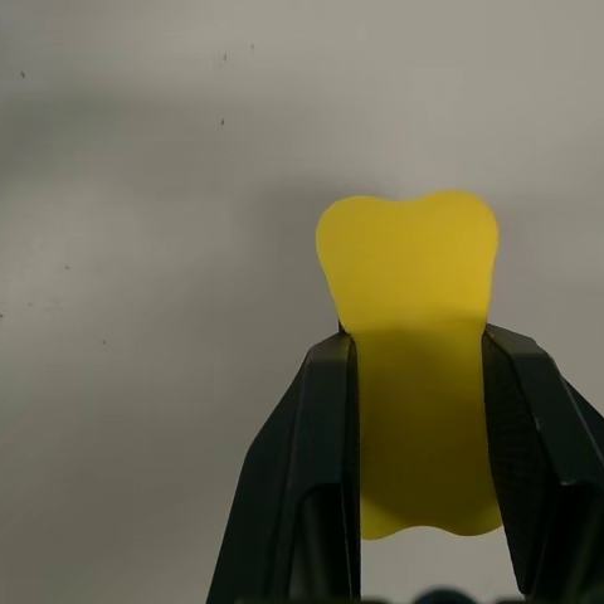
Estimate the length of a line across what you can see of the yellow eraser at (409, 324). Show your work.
Physical size ≈ 6.0 cm
Opposite edges: (405, 200), (417, 525)
Size in pixels = √((417 - 405)² + (525 - 200)²) = 325 px
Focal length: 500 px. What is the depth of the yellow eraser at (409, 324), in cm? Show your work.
Depth = focal length · physical size / size in pixels = 500 · 6.0 / 325 = 9.2 cm
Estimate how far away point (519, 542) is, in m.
0.073
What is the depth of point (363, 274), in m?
0.096
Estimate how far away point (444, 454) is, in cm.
8.8
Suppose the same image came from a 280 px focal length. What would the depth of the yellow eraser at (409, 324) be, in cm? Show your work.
Depth = focal length · physical size / size in pixels = 280 · 6.0 / 325 = 5.2 cm
